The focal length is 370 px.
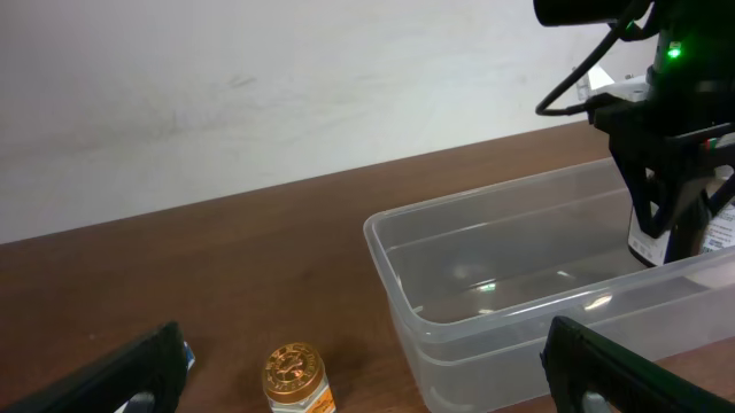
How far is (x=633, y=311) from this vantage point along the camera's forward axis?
0.217 m

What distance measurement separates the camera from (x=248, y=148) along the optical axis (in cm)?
58.8

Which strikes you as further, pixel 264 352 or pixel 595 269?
pixel 595 269

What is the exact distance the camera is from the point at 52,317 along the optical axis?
398 millimetres

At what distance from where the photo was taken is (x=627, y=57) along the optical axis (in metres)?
0.655

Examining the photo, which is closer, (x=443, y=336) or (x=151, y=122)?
(x=443, y=336)

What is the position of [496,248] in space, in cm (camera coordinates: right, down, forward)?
(11.5, 3.7, 33.5)

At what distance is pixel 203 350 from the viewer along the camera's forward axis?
1.079 feet

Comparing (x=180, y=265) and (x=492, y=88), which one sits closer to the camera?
(x=180, y=265)

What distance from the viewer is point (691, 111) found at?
0.727 feet

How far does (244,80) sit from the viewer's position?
544mm

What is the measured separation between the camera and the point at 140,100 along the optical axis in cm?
52.7

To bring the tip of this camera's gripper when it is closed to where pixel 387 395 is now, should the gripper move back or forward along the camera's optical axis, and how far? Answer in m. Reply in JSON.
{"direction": "forward", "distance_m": 0.174}

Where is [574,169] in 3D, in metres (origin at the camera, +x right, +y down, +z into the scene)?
(0.176, -0.033, 0.317)

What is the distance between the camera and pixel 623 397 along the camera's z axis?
6.7cm

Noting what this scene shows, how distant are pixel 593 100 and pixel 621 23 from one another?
83 millimetres

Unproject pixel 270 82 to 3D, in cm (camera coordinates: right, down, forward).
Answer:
(-14.6, -18.7, 55.3)

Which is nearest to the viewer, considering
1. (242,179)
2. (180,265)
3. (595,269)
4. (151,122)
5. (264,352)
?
(264,352)

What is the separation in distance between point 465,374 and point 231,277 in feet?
0.963

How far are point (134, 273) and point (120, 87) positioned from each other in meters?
0.263

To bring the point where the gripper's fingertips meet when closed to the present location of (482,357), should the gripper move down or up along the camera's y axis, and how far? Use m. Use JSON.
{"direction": "down", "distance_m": 0.050}

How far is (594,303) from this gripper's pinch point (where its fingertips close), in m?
0.167

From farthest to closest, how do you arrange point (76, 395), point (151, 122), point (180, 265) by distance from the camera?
point (151, 122) → point (180, 265) → point (76, 395)

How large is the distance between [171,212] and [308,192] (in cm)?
22.0

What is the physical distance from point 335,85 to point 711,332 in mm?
511

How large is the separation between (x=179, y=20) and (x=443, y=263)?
18.47 inches

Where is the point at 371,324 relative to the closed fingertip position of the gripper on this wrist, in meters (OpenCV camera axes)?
(0.003, 0.070, 0.235)
